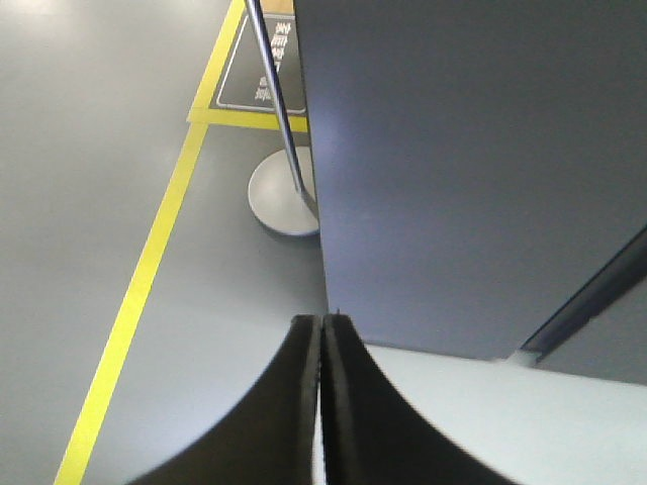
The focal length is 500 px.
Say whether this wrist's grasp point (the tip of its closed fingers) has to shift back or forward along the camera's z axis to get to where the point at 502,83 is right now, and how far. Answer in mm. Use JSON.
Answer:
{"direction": "forward", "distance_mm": 292}

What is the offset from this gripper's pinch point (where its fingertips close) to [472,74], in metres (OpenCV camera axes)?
(0.120, -0.153, 0.288)

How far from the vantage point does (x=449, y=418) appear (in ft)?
3.36

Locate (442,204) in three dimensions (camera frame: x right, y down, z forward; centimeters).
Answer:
(13.7, -2.4, 58.1)

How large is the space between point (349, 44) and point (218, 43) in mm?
1398

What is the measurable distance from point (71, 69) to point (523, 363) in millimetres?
1595

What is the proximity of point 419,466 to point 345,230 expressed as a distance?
2.002ft

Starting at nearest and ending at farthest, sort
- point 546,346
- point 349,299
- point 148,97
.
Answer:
point 349,299, point 546,346, point 148,97

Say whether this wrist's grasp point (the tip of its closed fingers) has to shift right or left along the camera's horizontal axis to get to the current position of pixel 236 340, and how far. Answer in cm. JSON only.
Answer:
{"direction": "left", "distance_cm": 20.0}

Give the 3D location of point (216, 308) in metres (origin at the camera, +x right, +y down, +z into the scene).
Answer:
(-0.255, 0.198, 1.190)

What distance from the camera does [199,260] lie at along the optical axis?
1.26 meters

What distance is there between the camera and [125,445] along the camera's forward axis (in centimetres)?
102.6

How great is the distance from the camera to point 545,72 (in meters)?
0.40

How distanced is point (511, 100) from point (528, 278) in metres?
0.36

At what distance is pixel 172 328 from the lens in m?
1.16

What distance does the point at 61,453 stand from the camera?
40.25 inches

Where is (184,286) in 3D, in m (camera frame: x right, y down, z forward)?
(-0.341, 0.149, 1.224)

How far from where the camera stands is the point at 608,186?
506 mm

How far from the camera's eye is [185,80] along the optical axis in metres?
1.59

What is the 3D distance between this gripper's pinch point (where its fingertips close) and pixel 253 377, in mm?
1025

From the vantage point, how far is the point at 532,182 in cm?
51.9

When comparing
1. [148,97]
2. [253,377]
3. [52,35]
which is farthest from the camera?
[52,35]

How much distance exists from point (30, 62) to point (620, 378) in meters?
1.91

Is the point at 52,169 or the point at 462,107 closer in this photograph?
the point at 462,107

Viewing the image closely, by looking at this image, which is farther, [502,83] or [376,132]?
[376,132]

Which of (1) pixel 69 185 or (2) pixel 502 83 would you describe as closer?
(2) pixel 502 83

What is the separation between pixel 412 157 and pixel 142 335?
0.87m
